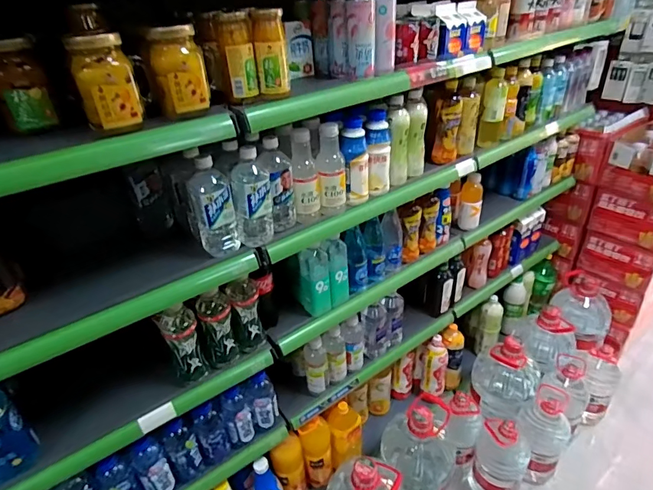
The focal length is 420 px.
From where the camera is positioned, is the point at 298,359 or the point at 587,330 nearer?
the point at 298,359

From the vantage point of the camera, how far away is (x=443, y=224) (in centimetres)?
125.4

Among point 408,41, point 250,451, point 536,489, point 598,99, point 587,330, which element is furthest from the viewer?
point 598,99

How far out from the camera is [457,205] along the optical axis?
1351mm

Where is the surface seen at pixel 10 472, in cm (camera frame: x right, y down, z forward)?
(-56.2, 40.4, 74.6)

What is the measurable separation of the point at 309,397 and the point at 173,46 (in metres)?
0.971

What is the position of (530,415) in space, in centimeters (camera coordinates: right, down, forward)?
(68.4, 57.3, 140.6)

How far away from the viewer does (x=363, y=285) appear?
1.120 m

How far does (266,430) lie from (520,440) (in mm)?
781

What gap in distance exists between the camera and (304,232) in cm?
93.0

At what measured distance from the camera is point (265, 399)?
1.069 m

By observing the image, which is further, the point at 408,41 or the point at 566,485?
the point at 566,485

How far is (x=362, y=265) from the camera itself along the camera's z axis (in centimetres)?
109.4

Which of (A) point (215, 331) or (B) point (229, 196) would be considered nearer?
(B) point (229, 196)

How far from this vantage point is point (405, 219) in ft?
3.706

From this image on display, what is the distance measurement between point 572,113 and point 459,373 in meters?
1.020

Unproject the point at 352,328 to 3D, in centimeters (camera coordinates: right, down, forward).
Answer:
(7.5, 23.7, 119.1)

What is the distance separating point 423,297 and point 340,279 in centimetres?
53.6

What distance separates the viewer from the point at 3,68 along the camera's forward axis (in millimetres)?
588

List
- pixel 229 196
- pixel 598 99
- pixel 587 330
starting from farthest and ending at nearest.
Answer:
pixel 598 99, pixel 587 330, pixel 229 196

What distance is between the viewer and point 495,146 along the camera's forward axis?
1226 millimetres

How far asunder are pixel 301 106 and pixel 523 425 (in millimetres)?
1277

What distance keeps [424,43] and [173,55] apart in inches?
20.83
